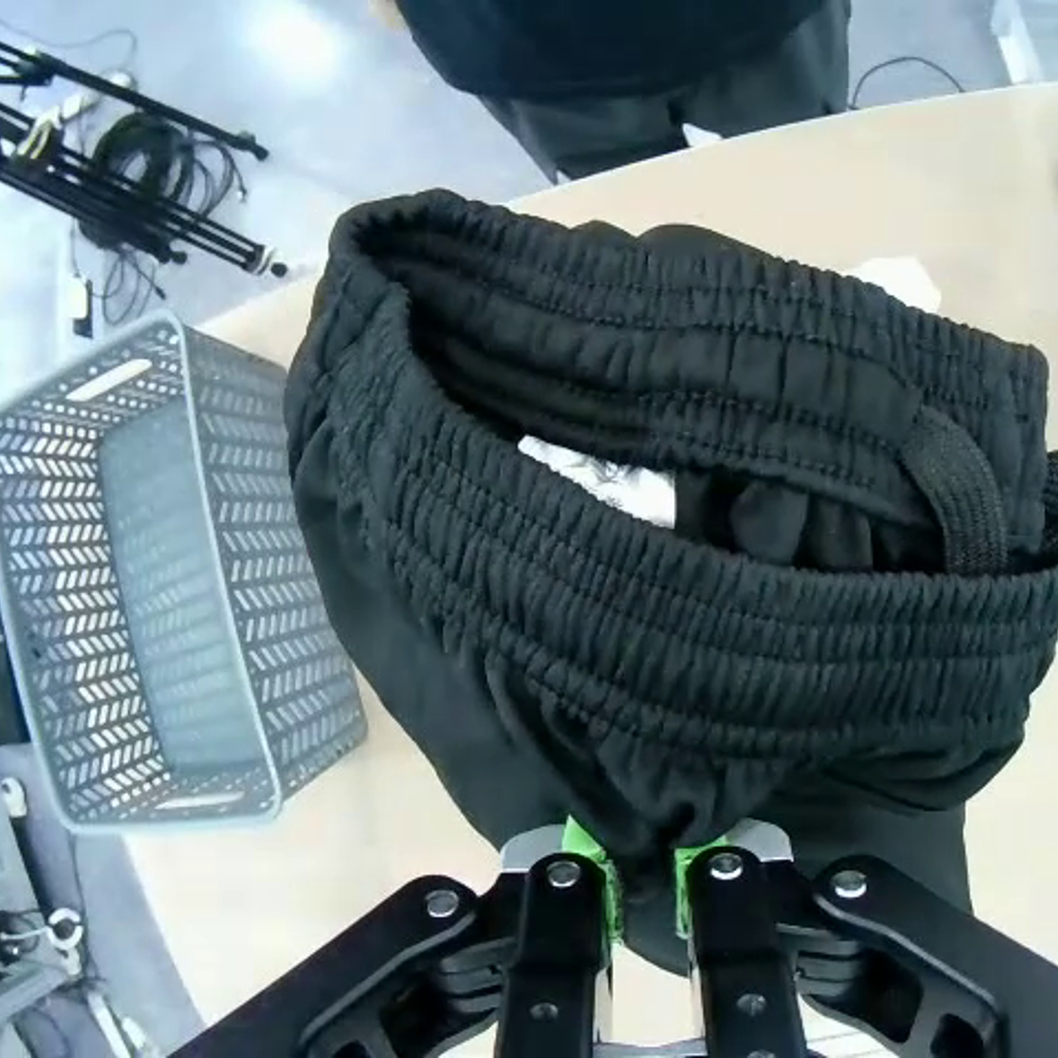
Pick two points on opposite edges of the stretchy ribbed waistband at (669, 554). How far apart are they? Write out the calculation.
True span ≈ 7.0 cm
Edge pixels: (636, 735), (726, 248)
Span in the image = √((726 − 636)² + (735 − 248)²) = 495 px
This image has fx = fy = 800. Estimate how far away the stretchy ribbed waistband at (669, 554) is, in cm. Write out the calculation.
Depth = focal length × true span / span in the image = 800 × 7.0 / 495 = 11.3 cm
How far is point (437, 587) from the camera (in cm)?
10.9
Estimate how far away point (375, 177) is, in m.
1.425
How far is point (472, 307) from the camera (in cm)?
11.6
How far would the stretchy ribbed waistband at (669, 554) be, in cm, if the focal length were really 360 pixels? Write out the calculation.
Depth = focal length × true span / span in the image = 360 × 7.0 / 495 = 5.1 cm
